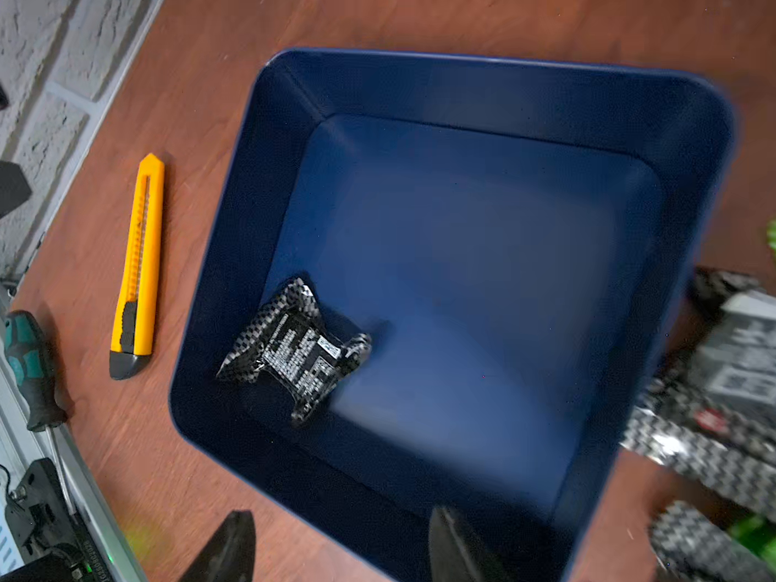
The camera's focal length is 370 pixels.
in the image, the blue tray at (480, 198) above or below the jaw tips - Above
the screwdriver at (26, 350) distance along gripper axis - 21.2cm
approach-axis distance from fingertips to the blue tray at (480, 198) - 13.3cm
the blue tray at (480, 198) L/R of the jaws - Right
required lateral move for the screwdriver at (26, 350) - Left
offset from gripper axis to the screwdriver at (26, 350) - Left: 28.0cm; down: 7.3cm
